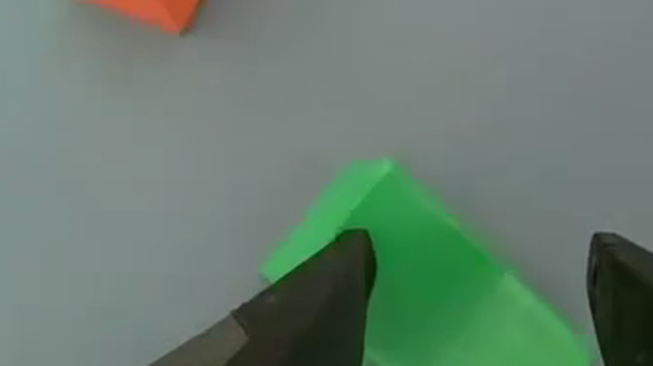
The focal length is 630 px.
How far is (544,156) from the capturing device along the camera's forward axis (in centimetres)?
12.1

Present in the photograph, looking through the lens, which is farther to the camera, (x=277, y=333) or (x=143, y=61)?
(x=143, y=61)

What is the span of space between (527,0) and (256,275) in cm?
7.8

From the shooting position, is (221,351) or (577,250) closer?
(221,351)

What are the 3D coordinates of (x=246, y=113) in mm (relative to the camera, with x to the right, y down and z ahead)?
(-15, -14, 126)

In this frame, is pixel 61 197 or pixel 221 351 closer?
pixel 221 351

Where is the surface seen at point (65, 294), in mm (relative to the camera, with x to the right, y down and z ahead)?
(-47, 20, 123)

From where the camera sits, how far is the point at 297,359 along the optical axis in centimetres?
7.1

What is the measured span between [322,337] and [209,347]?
0.015 meters

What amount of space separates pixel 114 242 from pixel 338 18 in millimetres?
61

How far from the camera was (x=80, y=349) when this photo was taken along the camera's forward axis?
12.2 centimetres

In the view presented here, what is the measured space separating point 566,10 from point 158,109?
0.085m

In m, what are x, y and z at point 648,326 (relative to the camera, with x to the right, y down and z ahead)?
(0.042, 0.019, 0.078)

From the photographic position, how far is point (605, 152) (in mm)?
120

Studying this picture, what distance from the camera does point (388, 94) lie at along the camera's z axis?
125 millimetres

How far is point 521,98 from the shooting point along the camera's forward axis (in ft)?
0.404

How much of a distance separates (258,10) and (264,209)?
41 millimetres

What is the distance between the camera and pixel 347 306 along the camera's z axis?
9.0 cm

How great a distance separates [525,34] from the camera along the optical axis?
125 mm

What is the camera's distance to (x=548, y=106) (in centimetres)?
12.2

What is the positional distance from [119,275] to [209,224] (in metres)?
0.018
